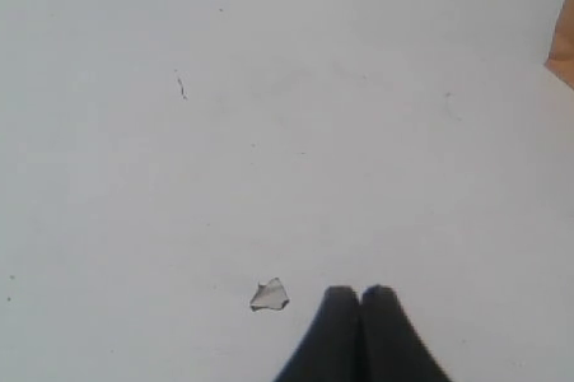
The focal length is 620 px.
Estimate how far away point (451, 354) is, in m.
0.336
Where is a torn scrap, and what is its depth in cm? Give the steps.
Location: (269, 298)
Edges: (251, 305), (284, 291)
Apparent span = √((284 − 251)² + (305 − 291)²) = 36 px
True span ≈ 2.0 cm
Distance = focal length × true span / apparent span = 620 × 2.0 / 36 = 34.4 cm
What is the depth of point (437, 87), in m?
0.547
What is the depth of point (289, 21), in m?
0.611
